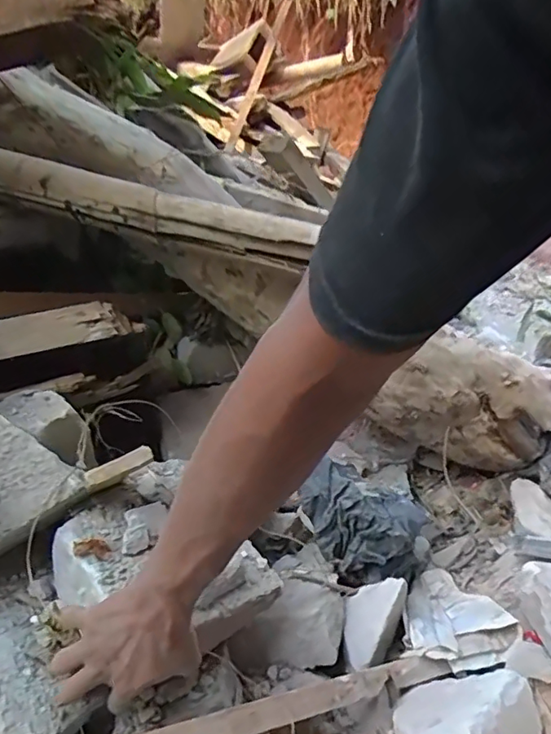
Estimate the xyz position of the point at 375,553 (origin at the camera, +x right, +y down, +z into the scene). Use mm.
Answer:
(128, 241, 674)

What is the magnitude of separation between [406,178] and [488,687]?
48.7cm

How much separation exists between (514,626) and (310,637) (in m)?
0.249

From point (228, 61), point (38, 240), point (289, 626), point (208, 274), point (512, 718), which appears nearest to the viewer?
point (512, 718)

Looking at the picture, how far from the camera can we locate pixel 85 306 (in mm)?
674

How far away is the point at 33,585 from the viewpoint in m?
0.517

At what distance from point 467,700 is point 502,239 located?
0.448 meters

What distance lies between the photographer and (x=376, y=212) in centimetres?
23.3

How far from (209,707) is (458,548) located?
48.1 cm

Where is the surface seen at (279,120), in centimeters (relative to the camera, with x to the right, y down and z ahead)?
(0.9, -96.9, 228.9)

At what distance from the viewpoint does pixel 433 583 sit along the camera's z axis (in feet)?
2.408

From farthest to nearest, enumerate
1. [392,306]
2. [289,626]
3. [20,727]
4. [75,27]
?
[289,626]
[75,27]
[20,727]
[392,306]

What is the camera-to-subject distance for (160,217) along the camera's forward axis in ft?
2.117

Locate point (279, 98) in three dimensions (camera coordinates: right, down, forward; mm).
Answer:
(8, -1026, 2235)

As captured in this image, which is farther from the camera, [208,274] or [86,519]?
[208,274]

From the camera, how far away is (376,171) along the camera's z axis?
9.29 inches

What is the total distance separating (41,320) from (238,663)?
1.593 feet

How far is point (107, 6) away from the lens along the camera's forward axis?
19.96 inches

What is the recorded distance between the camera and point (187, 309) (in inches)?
34.52

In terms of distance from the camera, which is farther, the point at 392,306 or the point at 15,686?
the point at 15,686

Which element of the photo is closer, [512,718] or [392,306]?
[392,306]

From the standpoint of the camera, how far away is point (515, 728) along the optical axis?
0.459m

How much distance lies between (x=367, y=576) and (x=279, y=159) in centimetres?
91.8
